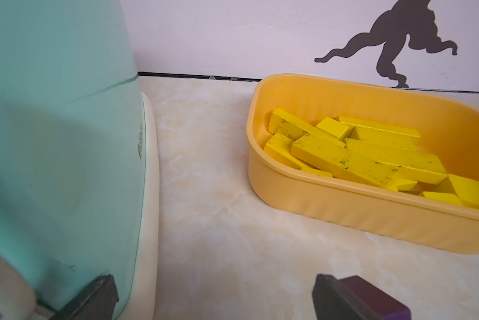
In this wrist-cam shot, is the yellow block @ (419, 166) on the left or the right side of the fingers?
Right.
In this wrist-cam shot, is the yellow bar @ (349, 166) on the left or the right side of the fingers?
Right.
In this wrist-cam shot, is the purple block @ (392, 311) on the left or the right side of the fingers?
Right.
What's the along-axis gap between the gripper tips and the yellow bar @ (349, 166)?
13.3 cm.
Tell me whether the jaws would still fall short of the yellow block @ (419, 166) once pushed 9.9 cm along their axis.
Yep.
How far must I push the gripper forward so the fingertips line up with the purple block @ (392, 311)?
2.3 cm.
